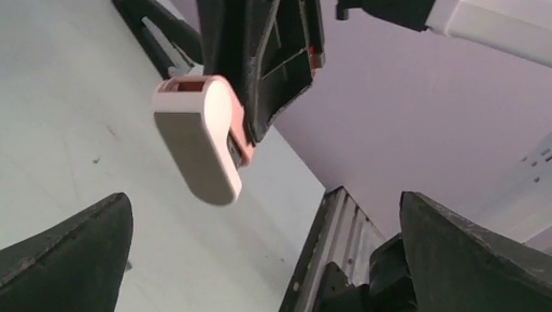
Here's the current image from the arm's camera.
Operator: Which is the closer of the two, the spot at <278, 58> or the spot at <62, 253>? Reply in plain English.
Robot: Closer: the spot at <62, 253>
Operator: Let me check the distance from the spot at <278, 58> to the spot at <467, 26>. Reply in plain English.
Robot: I'd say 16.2 cm.
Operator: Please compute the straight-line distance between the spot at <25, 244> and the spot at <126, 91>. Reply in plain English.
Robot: Estimated: 45.0 cm.
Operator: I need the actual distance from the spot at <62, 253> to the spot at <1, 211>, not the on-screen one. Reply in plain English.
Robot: 28.6 cm or so.
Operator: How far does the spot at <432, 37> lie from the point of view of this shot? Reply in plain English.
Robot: 70.7 cm from the camera.
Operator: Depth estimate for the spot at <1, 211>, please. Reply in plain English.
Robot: I'd say 33.7 cm.
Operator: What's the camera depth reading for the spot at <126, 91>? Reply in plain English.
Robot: Estimated at 52.5 cm.
